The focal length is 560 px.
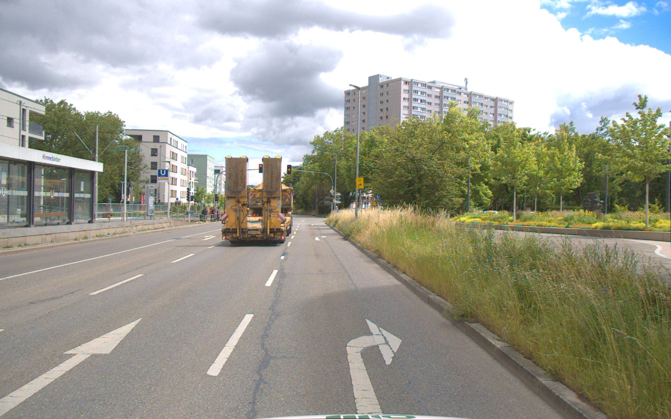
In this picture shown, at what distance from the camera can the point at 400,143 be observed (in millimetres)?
32664

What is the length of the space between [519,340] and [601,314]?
1.10m

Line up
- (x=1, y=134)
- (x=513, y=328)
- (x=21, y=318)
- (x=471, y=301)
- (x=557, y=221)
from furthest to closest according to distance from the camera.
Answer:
(x=1, y=134) > (x=557, y=221) > (x=21, y=318) > (x=471, y=301) > (x=513, y=328)

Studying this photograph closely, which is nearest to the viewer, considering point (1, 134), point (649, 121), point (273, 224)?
point (273, 224)

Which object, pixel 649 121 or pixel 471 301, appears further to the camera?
pixel 649 121

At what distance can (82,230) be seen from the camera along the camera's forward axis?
25.2 meters

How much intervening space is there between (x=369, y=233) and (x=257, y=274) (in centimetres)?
826

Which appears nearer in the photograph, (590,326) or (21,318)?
(590,326)

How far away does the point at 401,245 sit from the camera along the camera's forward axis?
45.6ft

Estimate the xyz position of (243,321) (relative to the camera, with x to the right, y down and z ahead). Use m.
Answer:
(-1.34, 1.50, 7.70)

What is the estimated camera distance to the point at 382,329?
7244mm

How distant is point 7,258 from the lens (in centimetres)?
1745

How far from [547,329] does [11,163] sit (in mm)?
22355

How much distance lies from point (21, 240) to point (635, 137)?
26.2 metres

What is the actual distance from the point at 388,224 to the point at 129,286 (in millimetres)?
8811

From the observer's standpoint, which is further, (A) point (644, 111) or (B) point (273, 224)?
(A) point (644, 111)

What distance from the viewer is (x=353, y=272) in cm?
1365

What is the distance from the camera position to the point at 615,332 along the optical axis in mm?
4499

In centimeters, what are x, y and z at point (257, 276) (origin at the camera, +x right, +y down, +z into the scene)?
(-189, 153, 1284)

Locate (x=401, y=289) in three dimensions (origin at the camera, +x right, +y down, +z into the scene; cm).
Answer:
(115, 151, 1067)

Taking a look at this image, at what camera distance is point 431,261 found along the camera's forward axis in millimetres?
10880

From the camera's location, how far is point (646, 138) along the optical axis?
25.5 metres

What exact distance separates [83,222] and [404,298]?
75.5 feet
